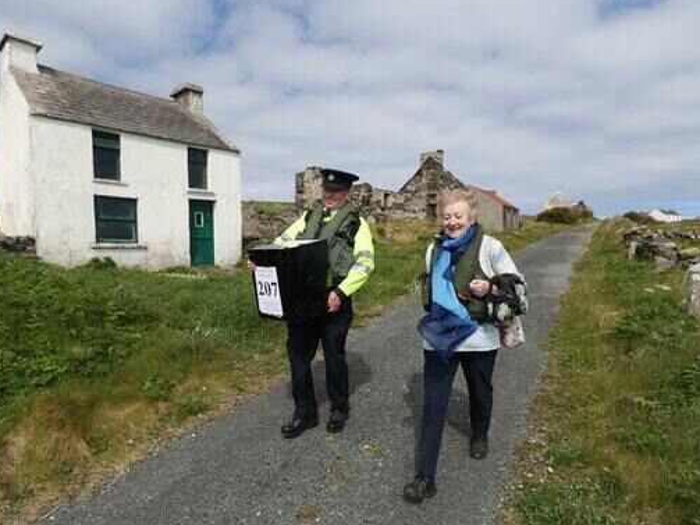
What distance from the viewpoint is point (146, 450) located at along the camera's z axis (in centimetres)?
394

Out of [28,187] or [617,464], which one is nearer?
[617,464]

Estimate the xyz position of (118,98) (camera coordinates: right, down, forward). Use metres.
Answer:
(-9.22, -6.54, 17.32)

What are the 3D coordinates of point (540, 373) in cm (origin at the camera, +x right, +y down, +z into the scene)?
(239, 141, 574)

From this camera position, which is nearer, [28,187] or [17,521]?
[17,521]

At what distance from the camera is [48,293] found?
7.10 m

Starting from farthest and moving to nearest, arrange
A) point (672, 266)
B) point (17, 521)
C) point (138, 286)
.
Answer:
point (672, 266)
point (138, 286)
point (17, 521)

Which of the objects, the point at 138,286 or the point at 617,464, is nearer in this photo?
the point at 617,464

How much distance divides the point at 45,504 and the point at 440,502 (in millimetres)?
2925

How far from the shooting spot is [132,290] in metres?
9.90

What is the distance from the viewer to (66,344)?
564 cm

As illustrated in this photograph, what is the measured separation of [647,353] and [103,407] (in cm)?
623

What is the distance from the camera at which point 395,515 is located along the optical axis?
3025 millimetres

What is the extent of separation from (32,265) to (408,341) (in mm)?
9373

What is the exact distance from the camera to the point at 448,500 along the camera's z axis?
3184 mm

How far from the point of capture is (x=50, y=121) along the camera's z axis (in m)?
13.7

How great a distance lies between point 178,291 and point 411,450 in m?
7.81

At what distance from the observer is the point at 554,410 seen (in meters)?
4.66

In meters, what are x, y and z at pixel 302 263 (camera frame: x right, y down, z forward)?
(-0.39, 0.01, 3.57)

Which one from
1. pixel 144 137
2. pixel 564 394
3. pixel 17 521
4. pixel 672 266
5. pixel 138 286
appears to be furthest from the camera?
pixel 144 137

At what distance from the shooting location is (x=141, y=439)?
13.5 ft

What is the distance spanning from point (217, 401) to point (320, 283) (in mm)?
2234

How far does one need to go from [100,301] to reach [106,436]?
371cm
